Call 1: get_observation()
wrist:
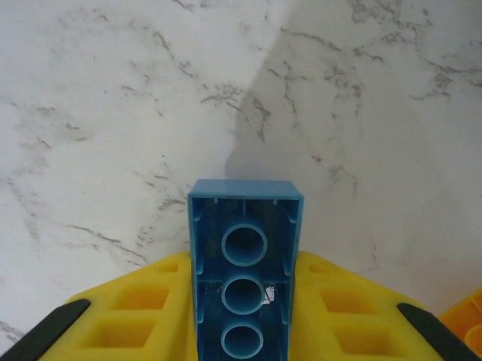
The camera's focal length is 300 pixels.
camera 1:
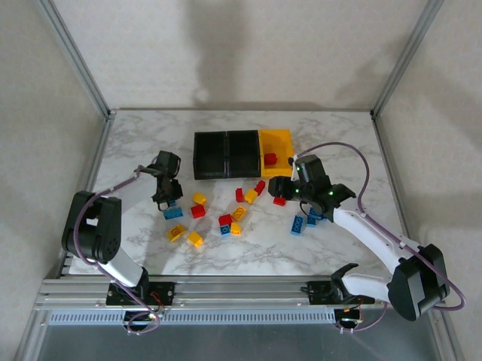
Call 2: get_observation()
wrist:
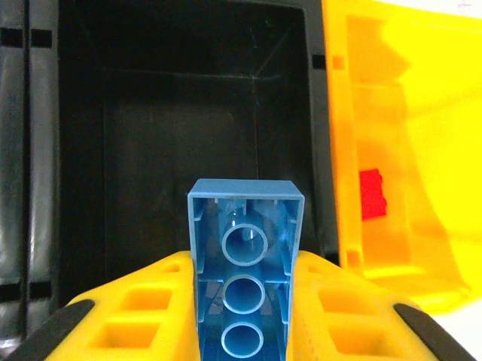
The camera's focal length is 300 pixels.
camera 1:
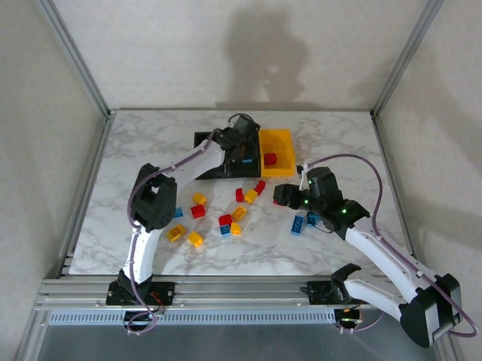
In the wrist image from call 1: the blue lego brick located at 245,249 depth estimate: 92 mm
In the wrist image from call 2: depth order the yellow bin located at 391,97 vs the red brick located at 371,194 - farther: the yellow bin
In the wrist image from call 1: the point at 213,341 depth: 96 mm
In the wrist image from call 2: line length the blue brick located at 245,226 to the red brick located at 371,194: 128 mm
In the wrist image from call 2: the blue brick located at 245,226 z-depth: 85 mm
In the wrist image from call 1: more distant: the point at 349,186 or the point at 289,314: the point at 349,186
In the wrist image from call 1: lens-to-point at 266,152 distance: 106 mm
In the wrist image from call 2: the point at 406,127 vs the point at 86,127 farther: the point at 406,127
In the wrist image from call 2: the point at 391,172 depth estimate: 228 mm
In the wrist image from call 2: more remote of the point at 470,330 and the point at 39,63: the point at 470,330
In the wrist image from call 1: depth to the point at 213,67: 101 mm
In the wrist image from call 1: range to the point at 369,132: 104 mm
